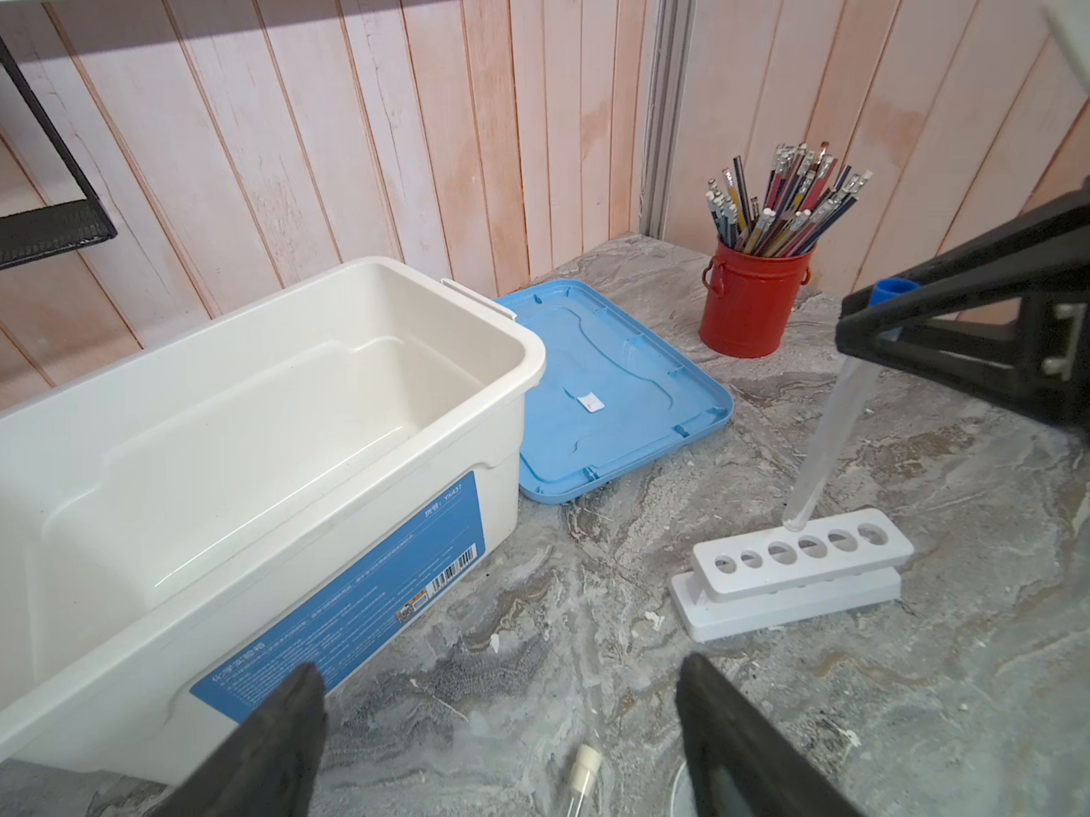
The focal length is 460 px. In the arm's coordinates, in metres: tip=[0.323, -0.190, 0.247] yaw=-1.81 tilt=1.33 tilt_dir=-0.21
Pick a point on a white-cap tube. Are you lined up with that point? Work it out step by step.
White-cap tube: at (581, 778)
Spot straight below the gripper: below the picture
Error right in the picture ≈ 0.023 m
Error up in the picture ≈ 0.037 m
Picture right, in the arm's axes = (cos(yaw), sin(yaw)) = (cos(-1.81), sin(-1.81)) = (-0.237, -0.972)
Picture up, in the arm's axes = (-sin(yaw), cos(yaw)) = (0.972, -0.237)
Move = error right × picture right + error up × picture up = 0.023 × (-0.237, -0.972) + 0.037 × (0.972, -0.237) = (0.031, -0.031) m
New position = tip + move = (0.323, -0.190) + (0.031, -0.031) = (0.354, -0.221) m
Distance to move = √(0.031² + (-0.031)²) = 0.044 m
Lined up (within 0.02 m)? 0.044 ≥ 0.02, so no
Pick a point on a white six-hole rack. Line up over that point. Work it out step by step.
White six-hole rack: at (799, 559)
Spot straight below the gripper: below the picture
Error right in the picture ≈ 0.183 m
Error up in the picture ≈ 0.137 m
Picture right, in the arm's axes = (cos(yaw), sin(yaw)) = (cos(-1.81), sin(-1.81)) = (-0.237, -0.972)
Picture up, in the arm's axes = (-sin(yaw), cos(yaw)) = (0.972, -0.237)
Move = error right × picture right + error up × picture up = 0.183 × (-0.237, -0.972) + 0.137 × (0.972, -0.237) = (0.090, -0.210) m
New position = tip + move = (0.323, -0.190) + (0.090, -0.210) = (0.413, -0.400) m
Distance to move = √(0.090² + (-0.210)²) = 0.228 m
Lined up to begin with (within 0.02 m)? 0.228 ≥ 0.02, so no
